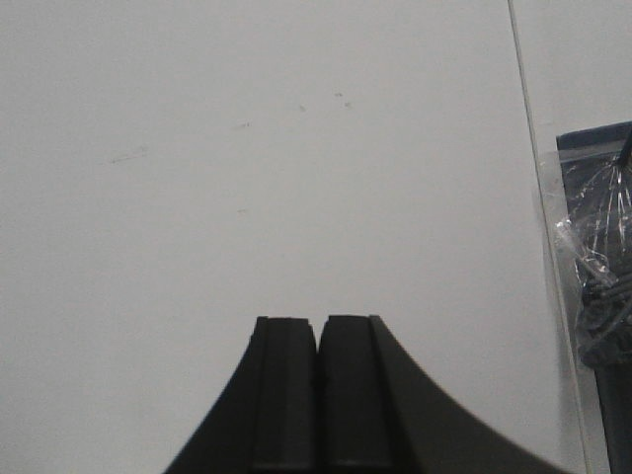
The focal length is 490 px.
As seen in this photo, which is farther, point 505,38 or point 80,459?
point 80,459

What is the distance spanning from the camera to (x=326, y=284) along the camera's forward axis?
697 mm

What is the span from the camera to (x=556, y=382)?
0.664 m

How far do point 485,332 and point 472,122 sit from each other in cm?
28.7

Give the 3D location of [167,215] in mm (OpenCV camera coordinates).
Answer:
(-218, -10, 720)

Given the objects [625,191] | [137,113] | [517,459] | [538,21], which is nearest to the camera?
[517,459]

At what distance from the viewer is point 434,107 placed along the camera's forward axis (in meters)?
0.669

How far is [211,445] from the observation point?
71 millimetres

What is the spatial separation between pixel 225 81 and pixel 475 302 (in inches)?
18.50

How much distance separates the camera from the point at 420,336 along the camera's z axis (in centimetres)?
68.4

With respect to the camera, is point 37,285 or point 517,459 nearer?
point 517,459

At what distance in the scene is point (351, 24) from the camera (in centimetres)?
67.8

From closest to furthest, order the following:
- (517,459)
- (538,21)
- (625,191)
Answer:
(517,459) → (625,191) → (538,21)

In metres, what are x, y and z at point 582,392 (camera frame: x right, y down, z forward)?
(0.353, 0.225, 0.650)

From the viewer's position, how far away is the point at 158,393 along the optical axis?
737 millimetres

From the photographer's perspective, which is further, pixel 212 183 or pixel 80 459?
pixel 80 459

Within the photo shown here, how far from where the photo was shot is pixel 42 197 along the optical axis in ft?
2.436

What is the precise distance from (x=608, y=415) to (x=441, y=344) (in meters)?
0.222

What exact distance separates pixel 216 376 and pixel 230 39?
0.491 meters

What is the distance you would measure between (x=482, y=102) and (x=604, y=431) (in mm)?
462

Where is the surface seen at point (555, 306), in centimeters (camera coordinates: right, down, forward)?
(32.3, 11.3, 66.0)

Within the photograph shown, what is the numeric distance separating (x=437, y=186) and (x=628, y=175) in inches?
8.91

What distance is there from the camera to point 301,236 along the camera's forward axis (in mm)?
698
